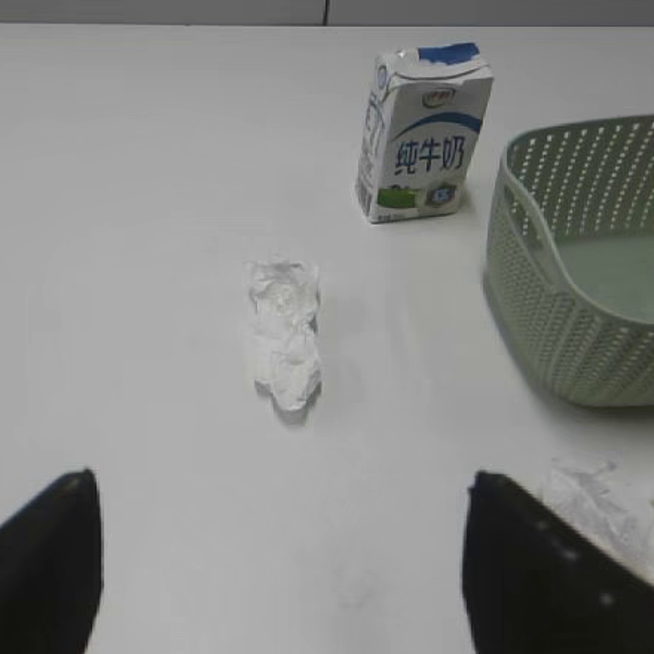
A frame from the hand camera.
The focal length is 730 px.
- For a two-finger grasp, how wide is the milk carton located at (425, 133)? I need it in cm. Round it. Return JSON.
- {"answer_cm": 7}
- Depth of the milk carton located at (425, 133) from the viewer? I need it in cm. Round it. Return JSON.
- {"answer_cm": 45}
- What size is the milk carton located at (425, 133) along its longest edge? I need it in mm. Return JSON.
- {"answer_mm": 109}
